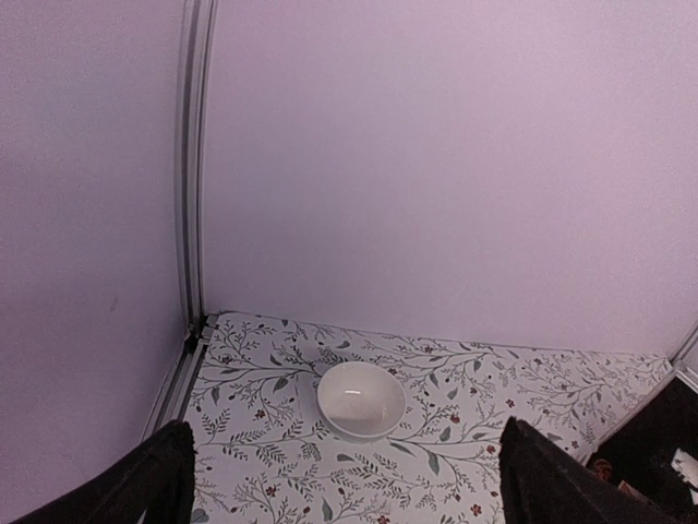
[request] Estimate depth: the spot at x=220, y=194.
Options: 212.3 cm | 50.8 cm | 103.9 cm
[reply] 50.8 cm
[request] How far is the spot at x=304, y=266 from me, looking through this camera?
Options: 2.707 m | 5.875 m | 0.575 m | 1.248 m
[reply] 0.575 m
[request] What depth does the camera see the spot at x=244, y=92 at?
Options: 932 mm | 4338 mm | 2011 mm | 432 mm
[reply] 432 mm
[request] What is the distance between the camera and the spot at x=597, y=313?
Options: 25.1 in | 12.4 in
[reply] 25.1 in
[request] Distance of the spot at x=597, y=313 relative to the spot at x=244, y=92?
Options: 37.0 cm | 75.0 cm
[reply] 75.0 cm
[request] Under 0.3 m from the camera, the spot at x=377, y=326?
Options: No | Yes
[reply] No
